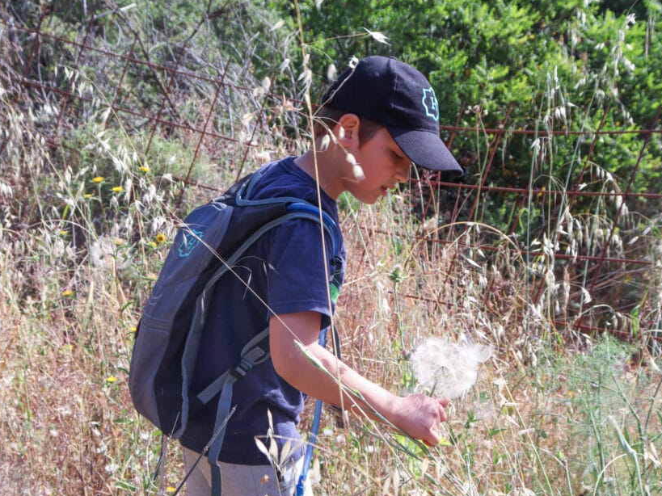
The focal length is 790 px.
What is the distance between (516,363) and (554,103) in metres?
2.08

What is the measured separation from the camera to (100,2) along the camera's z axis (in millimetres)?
5845

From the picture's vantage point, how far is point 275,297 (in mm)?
1467

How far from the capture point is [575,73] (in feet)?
11.9

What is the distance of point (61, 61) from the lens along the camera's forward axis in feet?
17.8

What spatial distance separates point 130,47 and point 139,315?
10.7ft

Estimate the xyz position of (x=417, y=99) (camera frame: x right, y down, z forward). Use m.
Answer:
(0.18, -0.31, 1.66)

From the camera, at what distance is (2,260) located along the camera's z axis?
10.5ft

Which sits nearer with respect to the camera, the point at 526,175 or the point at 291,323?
the point at 291,323

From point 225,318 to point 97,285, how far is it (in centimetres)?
166

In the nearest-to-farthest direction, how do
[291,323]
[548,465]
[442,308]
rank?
1. [291,323]
2. [548,465]
3. [442,308]

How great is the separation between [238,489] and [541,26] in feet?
16.6

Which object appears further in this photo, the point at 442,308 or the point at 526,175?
the point at 526,175

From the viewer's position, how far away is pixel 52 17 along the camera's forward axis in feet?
18.6

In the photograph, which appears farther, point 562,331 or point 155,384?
point 562,331

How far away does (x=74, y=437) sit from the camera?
2447 mm

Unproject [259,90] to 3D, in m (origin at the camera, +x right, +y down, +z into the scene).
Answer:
(-0.15, -0.34, 1.70)

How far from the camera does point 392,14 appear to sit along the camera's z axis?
17.7ft

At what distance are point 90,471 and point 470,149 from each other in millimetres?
3708

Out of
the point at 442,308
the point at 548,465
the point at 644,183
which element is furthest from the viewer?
the point at 644,183

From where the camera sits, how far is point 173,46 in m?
5.80

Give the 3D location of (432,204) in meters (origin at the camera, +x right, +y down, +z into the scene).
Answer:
(0.67, -0.29, 5.21)

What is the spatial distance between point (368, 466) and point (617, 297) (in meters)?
2.97
